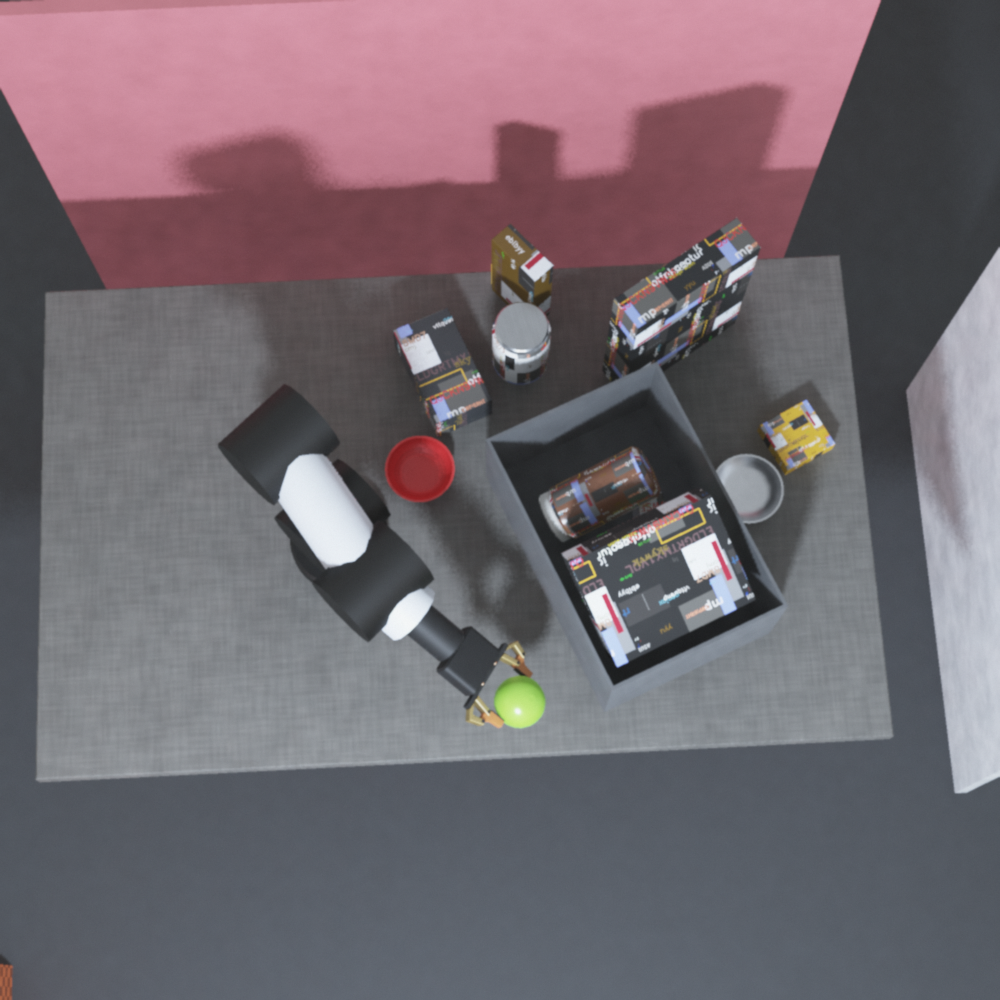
**Tell me the distance from the camera to the box at column 658, row 576. [meters] Tell me briefly.**
Maybe 2.36 meters.

**How far apart, point to point, are the bowl at column 419, row 469 and the jar at column 521, row 343, in meters? Tell me briefly.**
My estimate is 0.24 meters.

**What depth would a depth sensor at the camera report for the jar at column 521, row 343, in meters? Tell me briefly.**
It's about 2.52 meters away.

**how far away is the box at column 658, row 576 from the surface at column 478, row 269
[meters] Tell me briefly.**
It comes to 1.02 meters.

**What's the distance from my viewpoint to the surface at column 649, row 460, in meters? Tell me briefly.**
2.61 meters, roughly.

**From the camera's viewpoint, is the surface at column 39, row 448 closer in than the bowl at column 419, row 469? Reply YES or NO.**
NO

